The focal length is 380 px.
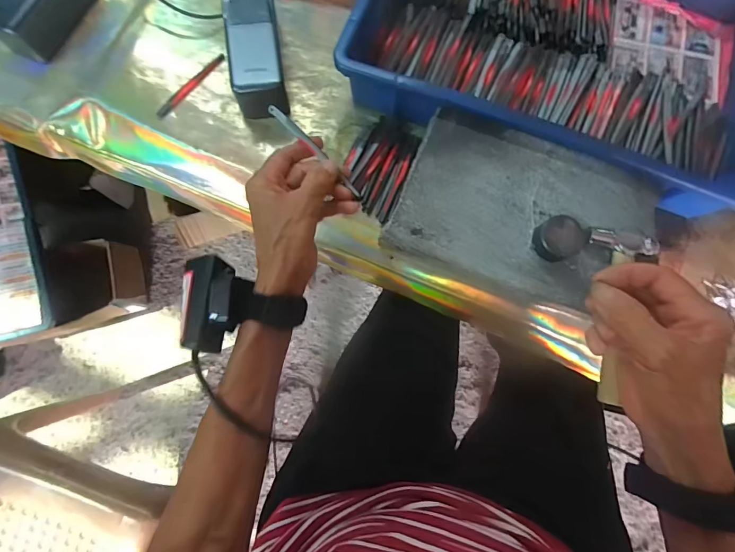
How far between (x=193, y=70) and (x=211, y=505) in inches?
16.86

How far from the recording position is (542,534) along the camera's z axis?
31.4 cm

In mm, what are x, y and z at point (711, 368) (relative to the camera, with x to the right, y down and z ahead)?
(202, 54, 225)

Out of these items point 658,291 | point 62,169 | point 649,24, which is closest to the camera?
point 658,291

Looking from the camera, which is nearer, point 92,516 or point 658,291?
point 658,291

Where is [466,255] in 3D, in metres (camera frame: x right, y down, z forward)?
(0.091, -0.019, 0.350)

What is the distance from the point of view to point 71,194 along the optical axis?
2.628 feet

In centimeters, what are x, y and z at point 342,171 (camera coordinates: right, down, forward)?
(-2.1, -8.9, 32.3)

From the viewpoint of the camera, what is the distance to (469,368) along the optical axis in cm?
91.4

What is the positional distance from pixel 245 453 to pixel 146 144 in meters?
0.348

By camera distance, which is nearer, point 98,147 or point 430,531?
point 430,531

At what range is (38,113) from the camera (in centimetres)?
43.4

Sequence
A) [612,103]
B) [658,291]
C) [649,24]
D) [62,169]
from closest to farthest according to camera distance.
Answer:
[658,291] < [612,103] < [649,24] < [62,169]

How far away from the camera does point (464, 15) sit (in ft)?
1.383

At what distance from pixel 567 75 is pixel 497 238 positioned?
20.9 cm

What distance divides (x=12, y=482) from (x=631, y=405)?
646 mm

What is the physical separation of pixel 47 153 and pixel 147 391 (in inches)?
22.39

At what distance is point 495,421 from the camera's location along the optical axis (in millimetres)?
470

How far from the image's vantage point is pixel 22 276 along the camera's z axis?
2.476 ft

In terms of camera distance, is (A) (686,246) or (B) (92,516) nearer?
(A) (686,246)

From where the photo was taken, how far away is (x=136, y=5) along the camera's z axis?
45.7 cm

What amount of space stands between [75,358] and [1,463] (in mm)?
455

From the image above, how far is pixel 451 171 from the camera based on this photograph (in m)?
0.364
